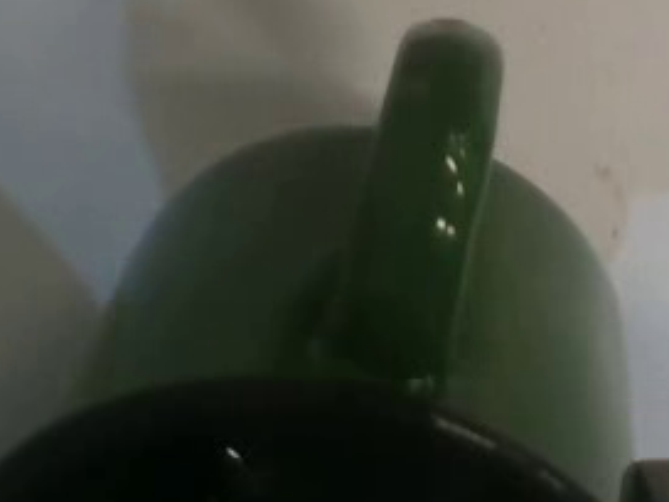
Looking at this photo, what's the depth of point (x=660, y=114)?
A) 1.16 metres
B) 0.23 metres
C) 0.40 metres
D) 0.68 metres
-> B
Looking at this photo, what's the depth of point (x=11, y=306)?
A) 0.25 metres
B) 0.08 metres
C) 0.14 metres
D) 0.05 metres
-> A
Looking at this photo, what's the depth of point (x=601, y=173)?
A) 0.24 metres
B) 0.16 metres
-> A
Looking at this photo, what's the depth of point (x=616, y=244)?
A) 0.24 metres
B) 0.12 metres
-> A
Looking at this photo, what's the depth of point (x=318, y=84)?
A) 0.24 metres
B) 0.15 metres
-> A
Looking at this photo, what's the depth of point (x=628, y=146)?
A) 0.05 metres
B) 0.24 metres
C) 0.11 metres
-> B
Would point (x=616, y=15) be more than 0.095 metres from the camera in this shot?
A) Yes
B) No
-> A
